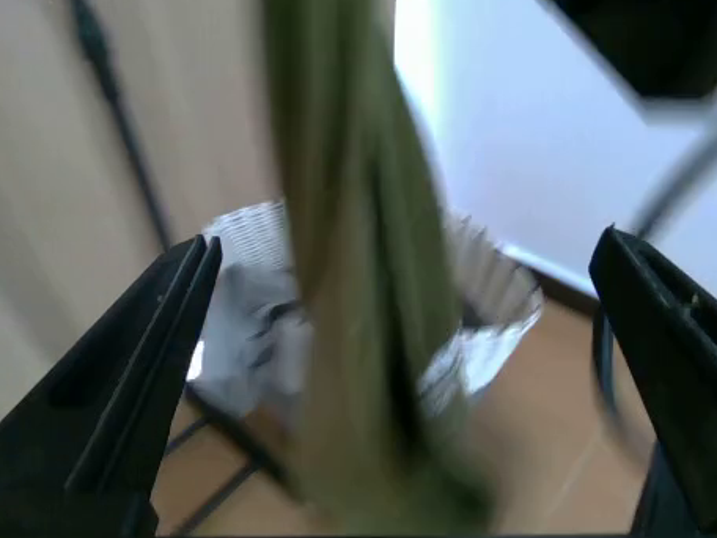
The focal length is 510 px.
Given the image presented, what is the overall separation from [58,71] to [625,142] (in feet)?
3.34

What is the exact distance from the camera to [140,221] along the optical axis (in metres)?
0.91

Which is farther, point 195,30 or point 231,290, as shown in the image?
point 195,30

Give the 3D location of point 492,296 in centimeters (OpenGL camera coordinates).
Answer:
(23.1, -4.6, -88.1)

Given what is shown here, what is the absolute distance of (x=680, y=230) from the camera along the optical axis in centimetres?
102.5

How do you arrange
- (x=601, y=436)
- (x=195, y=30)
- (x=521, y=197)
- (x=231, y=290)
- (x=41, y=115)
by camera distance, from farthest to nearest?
(x=521, y=197), (x=601, y=436), (x=195, y=30), (x=41, y=115), (x=231, y=290)

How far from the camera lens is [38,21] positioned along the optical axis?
2.212 feet

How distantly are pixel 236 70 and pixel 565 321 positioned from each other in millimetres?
935

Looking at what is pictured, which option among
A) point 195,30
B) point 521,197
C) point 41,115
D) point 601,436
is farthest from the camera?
point 521,197

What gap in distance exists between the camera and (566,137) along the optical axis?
112.6 centimetres

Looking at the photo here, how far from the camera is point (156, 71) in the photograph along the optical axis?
82.8cm

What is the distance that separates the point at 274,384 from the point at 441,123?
0.89m

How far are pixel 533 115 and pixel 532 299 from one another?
53.4 centimetres

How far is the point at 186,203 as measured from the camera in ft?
3.23

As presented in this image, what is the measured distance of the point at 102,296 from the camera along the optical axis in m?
0.93

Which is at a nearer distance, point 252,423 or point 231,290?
point 231,290

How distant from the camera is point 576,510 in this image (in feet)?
3.04

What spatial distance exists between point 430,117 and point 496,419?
2.554ft

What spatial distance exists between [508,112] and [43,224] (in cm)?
97.8

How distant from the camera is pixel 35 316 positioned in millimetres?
847

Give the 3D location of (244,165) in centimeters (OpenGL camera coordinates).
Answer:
(-23.7, 21.4, -105.7)

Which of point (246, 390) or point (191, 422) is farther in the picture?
point (191, 422)

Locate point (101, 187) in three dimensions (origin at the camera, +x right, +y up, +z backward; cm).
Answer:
(-42.1, 13.3, -83.7)
